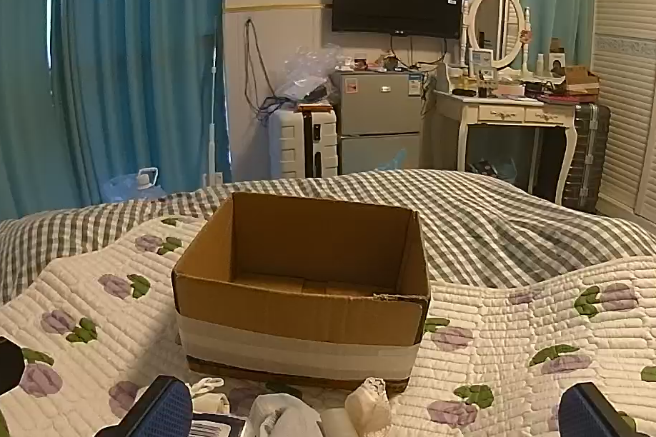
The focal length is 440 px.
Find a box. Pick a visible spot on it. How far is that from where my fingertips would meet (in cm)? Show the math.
Where the fingertips would meet: pixel (381, 376), depth ≈ 12.9 cm
Box: pixel (261, 310), depth ≈ 34.4 cm
Ahead = object depth - fingertip depth = 34.4 - 12.9 = 21.5 cm
Right of the fingertips ≈ -9.4 cm
Down from the fingertips ≈ 0.9 cm
Straight-line distance = sqrt(ahead^2 + right^2 + down^2) = sqrt(21.5^2 + (-9.4)^2 + 0.9^2) = 23.5 cm
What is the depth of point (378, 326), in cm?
35.8
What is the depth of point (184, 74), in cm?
201.7
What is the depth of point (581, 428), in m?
0.093
